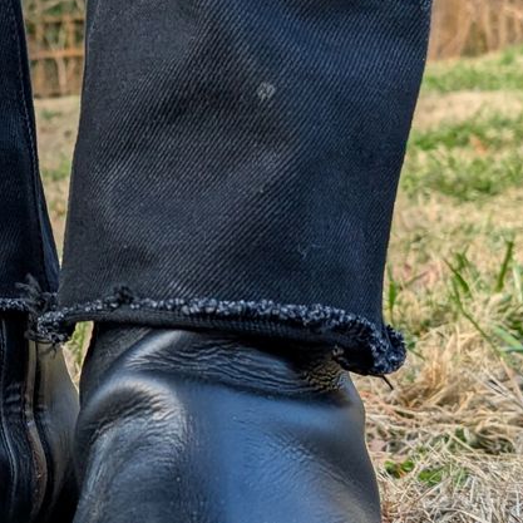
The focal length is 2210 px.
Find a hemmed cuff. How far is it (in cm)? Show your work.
Location: (245, 317)
Edge pixels: (48, 310), (404, 341)
Apparent size = sqrt((404 - 48)**2 + (341 - 310)**2) = 357 px
Real size ~ 10.8 cm
Distance from the camera = focal length * real size / apparent size = 2210 * 10.8 / 357 = 66.9 cm
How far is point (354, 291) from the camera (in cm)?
66.6
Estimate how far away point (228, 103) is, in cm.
64.9
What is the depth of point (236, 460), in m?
0.635
